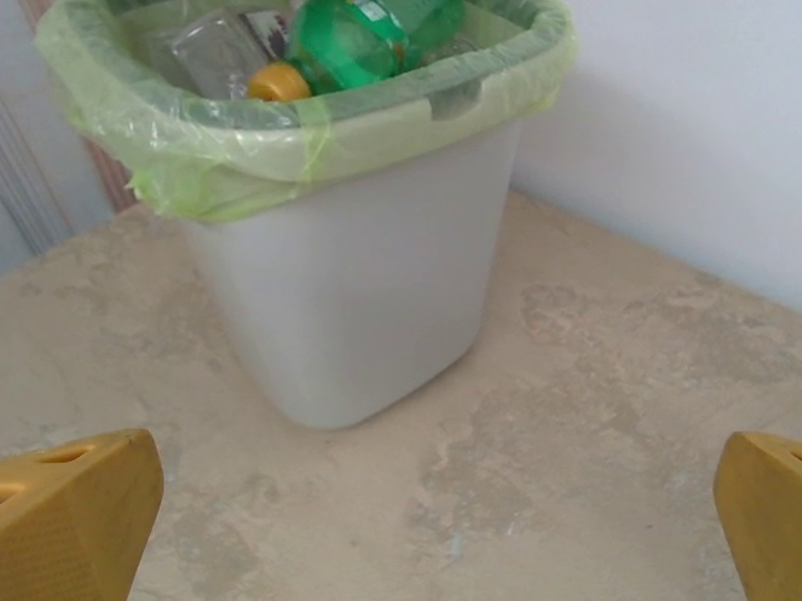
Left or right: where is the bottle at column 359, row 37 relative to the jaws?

Left.

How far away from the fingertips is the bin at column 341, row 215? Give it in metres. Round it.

0.20 m.

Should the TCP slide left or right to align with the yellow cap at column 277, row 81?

Left.

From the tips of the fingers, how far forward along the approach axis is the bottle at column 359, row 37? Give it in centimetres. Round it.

25 cm.

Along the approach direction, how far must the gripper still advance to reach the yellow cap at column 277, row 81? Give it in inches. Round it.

9 in.

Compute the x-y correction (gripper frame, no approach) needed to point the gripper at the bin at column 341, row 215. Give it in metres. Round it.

0.05 m left / 0.04 m down.

